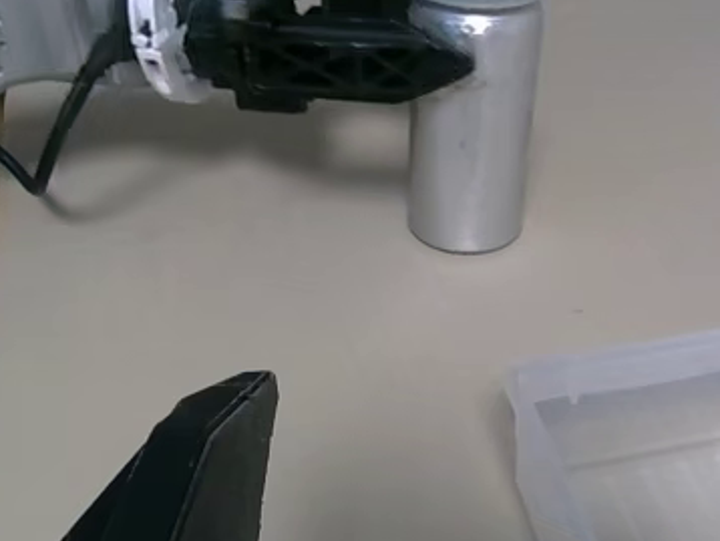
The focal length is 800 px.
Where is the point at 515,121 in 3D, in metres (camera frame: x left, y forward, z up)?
(-0.061, 0.310, 0.058)

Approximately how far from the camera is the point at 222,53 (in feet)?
0.988

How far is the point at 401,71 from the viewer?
11.38 inches

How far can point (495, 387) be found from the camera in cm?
28.3

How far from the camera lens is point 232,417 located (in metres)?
0.104

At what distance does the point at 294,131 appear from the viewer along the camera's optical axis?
0.459 metres

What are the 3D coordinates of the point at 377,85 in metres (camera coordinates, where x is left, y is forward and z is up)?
(-0.007, 0.295, 0.067)

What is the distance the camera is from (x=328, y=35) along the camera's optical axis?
289 millimetres

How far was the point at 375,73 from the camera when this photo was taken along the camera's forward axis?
29.4 cm

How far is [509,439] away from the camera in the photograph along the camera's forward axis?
0.261 metres

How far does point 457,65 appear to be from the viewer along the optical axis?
287 mm

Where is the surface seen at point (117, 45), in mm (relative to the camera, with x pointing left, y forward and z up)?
(91, 318, 84)
